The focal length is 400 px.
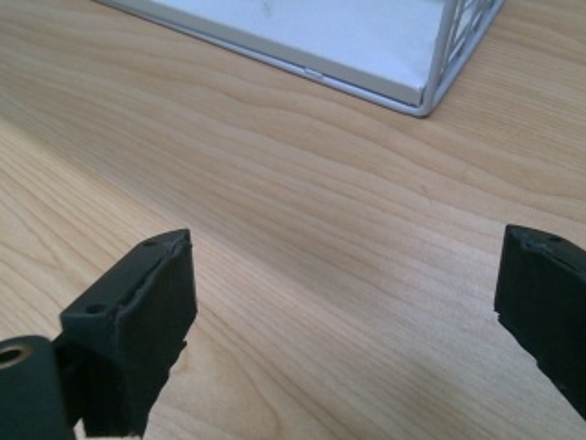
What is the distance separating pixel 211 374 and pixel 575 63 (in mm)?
225

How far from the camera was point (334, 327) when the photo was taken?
0.450 ft

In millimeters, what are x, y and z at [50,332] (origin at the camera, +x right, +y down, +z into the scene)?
(-87, 41, 147)

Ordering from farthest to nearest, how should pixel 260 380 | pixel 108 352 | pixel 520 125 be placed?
pixel 520 125 > pixel 260 380 > pixel 108 352

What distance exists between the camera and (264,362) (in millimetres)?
134

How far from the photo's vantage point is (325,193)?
167 mm

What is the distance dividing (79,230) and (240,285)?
75 millimetres

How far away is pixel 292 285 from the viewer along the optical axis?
0.483 ft

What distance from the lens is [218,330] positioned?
0.141 metres

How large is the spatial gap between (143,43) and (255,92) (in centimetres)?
8.3

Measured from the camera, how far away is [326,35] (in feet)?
0.642

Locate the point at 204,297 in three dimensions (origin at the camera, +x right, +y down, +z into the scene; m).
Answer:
(-0.032, 0.029, 0.148)

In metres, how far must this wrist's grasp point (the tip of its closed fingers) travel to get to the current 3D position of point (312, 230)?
0.047

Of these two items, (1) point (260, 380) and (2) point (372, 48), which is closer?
(1) point (260, 380)

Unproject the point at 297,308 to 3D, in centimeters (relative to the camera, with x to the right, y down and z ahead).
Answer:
(0.2, 3.2, 14.2)

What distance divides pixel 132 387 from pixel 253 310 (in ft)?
0.256

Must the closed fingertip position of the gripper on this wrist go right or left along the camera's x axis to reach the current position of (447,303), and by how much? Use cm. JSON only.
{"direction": "right", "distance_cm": 4.0}

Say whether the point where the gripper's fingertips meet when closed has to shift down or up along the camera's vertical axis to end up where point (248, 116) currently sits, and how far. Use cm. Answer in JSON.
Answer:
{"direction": "up", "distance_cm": 5.7}

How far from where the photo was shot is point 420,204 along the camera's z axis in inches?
6.29

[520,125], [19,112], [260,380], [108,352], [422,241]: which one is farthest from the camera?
[19,112]

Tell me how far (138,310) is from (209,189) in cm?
11.0

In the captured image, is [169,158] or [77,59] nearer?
[169,158]

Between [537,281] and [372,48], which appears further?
[372,48]

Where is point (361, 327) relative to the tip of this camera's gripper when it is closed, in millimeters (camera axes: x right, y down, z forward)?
(9, 30, 24)

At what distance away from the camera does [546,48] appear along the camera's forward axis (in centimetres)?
20.2

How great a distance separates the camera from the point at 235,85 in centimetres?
20.9

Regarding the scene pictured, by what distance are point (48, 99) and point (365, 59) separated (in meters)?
0.167
